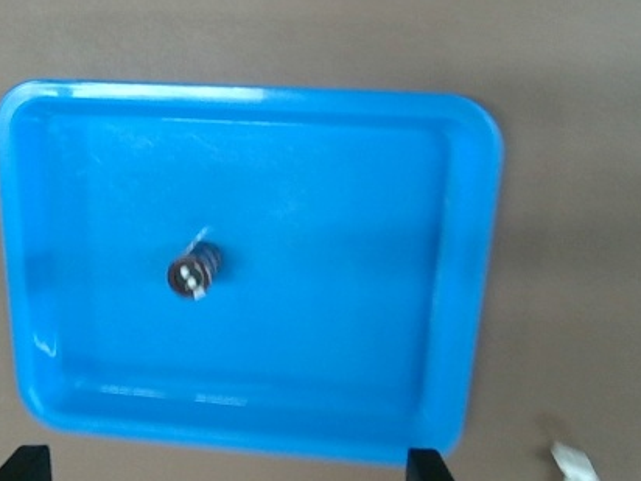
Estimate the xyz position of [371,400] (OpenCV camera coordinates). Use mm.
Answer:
(38, 122, 461)

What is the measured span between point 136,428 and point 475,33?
0.365m

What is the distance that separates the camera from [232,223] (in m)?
0.428

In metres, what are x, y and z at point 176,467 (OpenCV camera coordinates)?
(-0.118, 0.186, 0.480)

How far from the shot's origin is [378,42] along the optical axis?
15.54 inches

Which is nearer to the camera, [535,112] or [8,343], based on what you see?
[535,112]

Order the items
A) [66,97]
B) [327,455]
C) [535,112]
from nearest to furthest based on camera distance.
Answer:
1. [66,97]
2. [535,112]
3. [327,455]

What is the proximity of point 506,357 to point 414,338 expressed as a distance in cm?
6.8

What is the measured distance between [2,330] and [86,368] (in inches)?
2.85

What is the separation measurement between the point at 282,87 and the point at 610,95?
0.209 metres

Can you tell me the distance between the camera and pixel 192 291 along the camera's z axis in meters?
0.395

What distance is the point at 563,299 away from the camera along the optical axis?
438 mm

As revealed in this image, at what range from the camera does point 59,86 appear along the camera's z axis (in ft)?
1.244

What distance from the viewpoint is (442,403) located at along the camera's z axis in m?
0.437

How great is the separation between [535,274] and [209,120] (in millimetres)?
251

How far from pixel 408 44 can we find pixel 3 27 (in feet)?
0.892

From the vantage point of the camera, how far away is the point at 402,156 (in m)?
0.413

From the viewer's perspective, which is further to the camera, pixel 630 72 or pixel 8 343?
pixel 8 343

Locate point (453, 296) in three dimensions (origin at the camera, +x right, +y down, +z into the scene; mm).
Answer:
(89, 38, 419)

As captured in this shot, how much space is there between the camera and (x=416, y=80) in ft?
1.314

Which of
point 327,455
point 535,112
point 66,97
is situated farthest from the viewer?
point 327,455

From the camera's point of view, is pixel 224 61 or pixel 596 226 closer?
pixel 224 61

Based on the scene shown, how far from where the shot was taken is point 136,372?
1.510 feet
